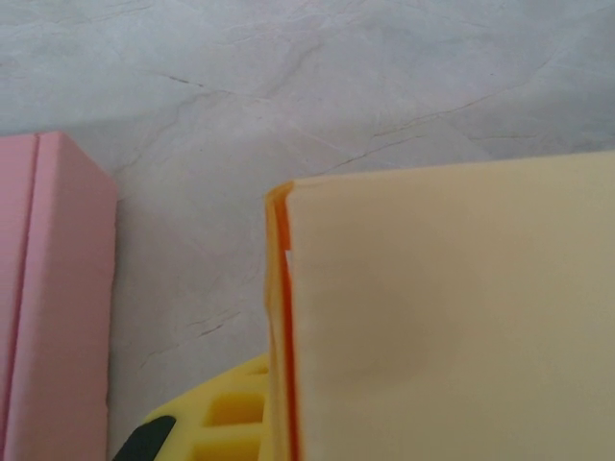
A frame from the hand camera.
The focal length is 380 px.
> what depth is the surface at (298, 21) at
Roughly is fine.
about 0.18 m
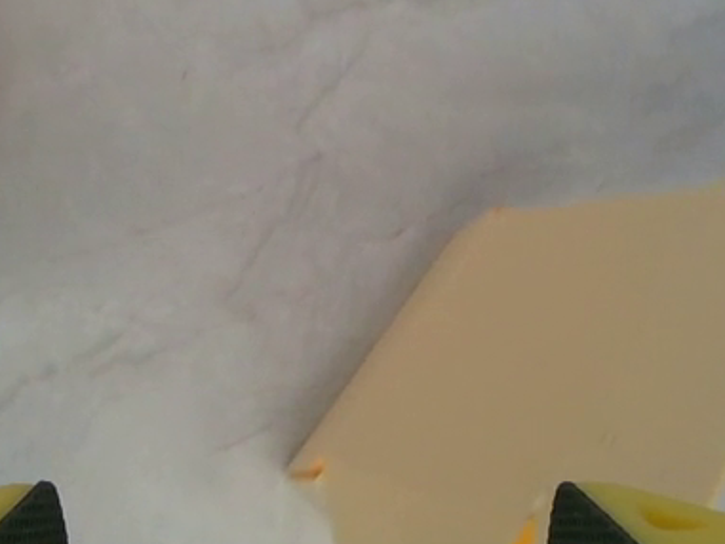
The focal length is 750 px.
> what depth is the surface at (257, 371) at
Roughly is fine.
about 0.33 m
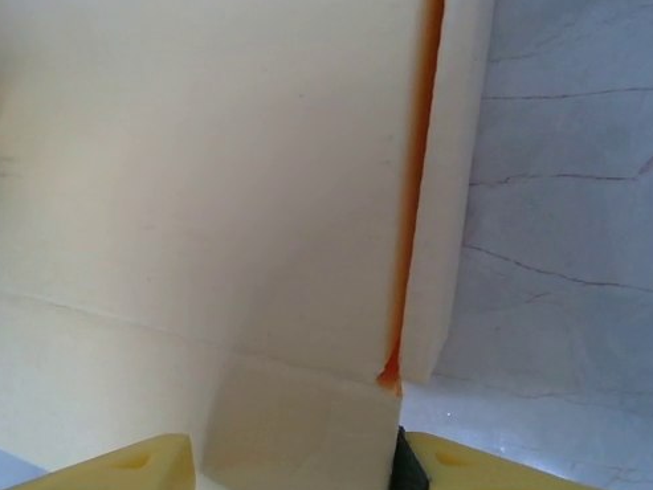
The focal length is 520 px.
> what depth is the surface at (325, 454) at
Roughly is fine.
about 0.09 m
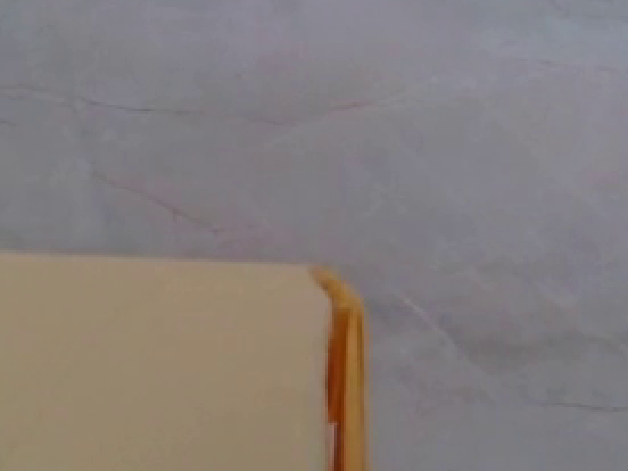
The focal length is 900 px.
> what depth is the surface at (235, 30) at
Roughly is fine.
about 0.19 m
